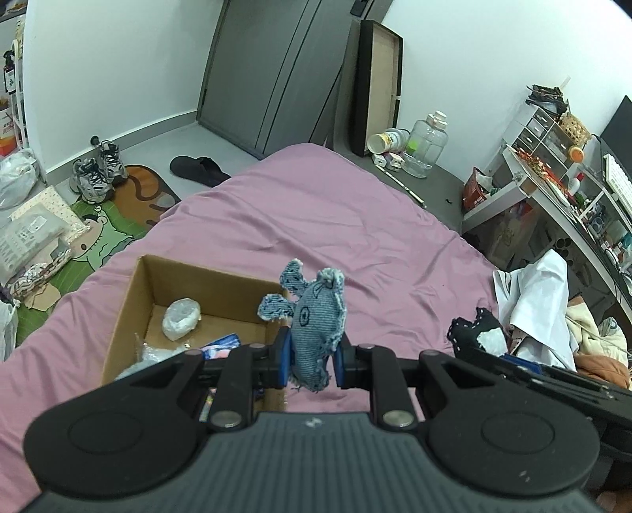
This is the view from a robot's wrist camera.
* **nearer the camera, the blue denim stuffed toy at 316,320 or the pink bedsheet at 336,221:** The blue denim stuffed toy
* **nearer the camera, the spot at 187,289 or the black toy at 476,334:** The black toy at 476,334
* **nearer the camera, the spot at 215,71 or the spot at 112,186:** The spot at 112,186
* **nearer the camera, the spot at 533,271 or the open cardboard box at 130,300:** The open cardboard box at 130,300
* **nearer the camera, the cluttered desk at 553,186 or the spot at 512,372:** The spot at 512,372
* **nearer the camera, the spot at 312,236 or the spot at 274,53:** The spot at 312,236
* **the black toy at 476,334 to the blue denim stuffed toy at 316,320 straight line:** 12 centimeters
